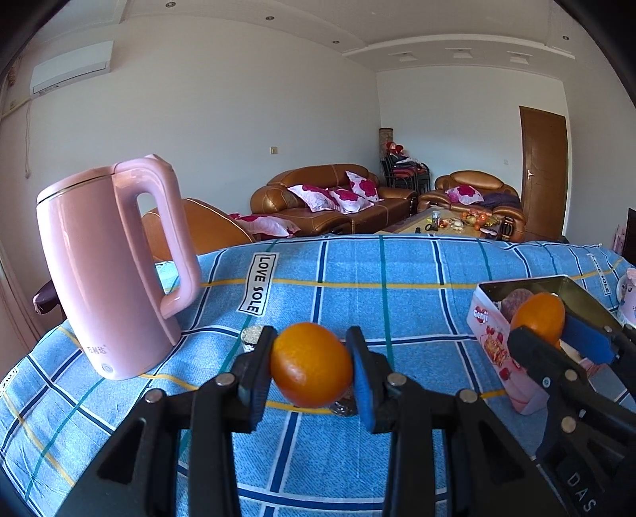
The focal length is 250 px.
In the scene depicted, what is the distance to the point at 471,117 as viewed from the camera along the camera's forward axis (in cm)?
273.3

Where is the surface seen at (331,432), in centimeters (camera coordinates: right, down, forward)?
(1.5, 11.7, 15.0)

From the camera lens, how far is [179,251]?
0.21m

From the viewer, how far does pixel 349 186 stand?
2871 millimetres

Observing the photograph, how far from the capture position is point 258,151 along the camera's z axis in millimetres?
2334

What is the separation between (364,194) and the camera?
279.3 cm

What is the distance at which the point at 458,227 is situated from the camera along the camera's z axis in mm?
1549

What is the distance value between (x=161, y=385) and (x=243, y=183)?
2.43 meters

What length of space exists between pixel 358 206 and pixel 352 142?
1643 mm

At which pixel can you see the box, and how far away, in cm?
[491, 338], 18.5 cm

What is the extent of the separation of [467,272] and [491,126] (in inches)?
166.96

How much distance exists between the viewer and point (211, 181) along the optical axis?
6.784 ft

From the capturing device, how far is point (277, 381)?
0.09m

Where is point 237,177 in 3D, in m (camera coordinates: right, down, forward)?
(-0.738, -0.958, 2.249)

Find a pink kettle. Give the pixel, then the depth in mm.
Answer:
(103, 271), 166 mm

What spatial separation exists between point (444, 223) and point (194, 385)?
1904 millimetres

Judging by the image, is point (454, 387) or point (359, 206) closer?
point (454, 387)

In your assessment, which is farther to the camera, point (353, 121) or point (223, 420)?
point (353, 121)

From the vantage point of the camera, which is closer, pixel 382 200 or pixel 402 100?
pixel 382 200
